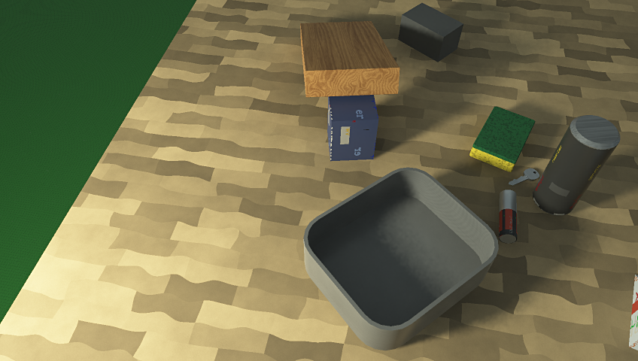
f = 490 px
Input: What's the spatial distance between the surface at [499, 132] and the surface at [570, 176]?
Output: Roughly 14 cm.
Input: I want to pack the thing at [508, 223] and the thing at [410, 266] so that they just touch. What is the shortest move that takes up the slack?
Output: Roughly 3 cm.
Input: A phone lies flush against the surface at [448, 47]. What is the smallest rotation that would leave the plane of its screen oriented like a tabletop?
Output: Roughly 90°.
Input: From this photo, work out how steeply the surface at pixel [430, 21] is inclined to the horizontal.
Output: Roughly 0°.
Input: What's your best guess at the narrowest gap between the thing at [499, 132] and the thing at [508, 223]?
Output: Roughly 5 cm.
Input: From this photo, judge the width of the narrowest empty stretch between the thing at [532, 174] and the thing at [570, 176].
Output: Roughly 1 cm.
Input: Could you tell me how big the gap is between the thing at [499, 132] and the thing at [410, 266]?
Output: Roughly 11 cm.
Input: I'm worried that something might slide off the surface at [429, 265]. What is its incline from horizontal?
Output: Roughly 0°.
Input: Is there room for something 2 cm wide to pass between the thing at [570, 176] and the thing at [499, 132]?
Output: Yep.
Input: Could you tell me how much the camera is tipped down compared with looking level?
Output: Roughly 51°.
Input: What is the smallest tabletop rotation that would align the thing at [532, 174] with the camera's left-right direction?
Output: Roughly 26°.
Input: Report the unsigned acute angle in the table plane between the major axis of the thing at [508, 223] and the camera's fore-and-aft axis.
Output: Roughly 13°.
